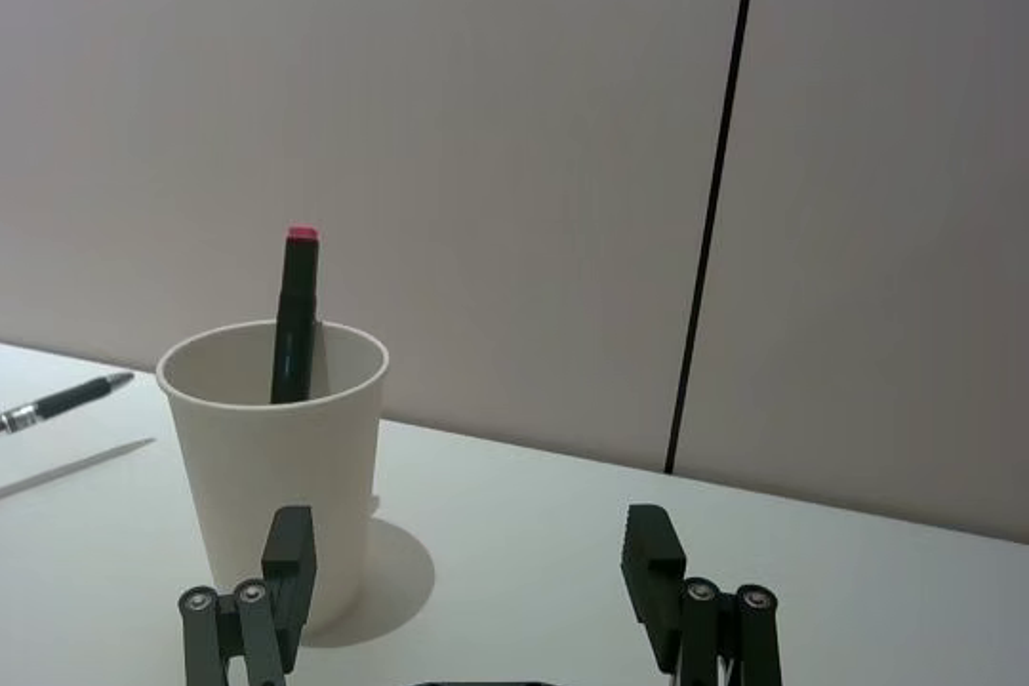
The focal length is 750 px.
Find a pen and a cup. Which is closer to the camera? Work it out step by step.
Pen: pixel (52, 404), depth ~ 39.9 cm
Cup: pixel (256, 458), depth ~ 25.7 cm
Depths: 25.7 < 39.9
Answer: cup
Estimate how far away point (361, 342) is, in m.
0.315
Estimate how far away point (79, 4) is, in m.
0.461
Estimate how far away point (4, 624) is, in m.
0.312
